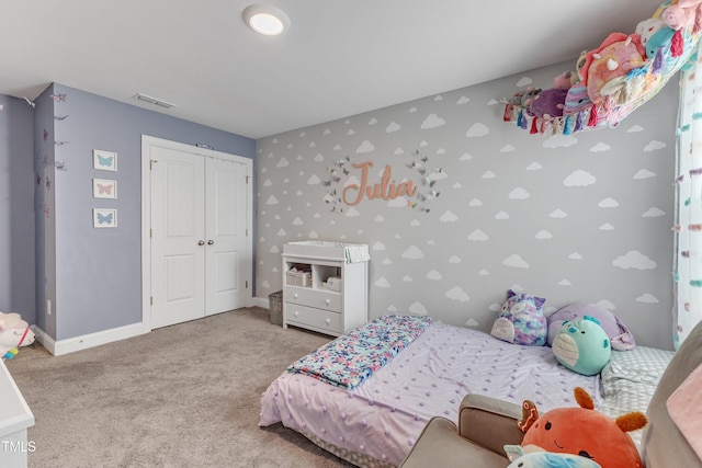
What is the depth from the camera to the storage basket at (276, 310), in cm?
347.9
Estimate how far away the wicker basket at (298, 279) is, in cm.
325.4
